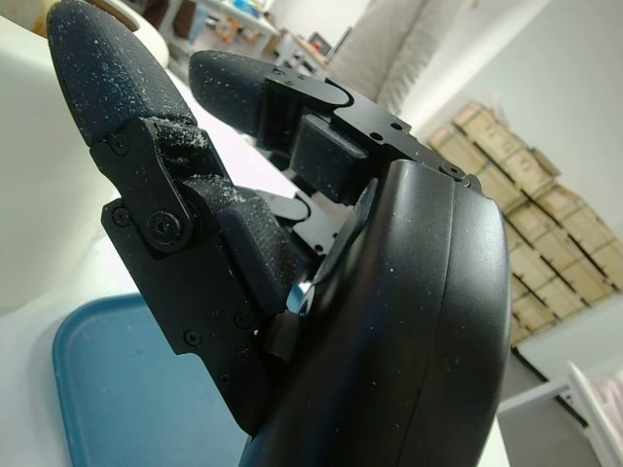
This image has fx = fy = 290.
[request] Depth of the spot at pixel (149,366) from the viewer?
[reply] 0.22 m
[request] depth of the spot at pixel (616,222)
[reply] 2.52 m
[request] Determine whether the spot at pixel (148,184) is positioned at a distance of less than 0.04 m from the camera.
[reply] no
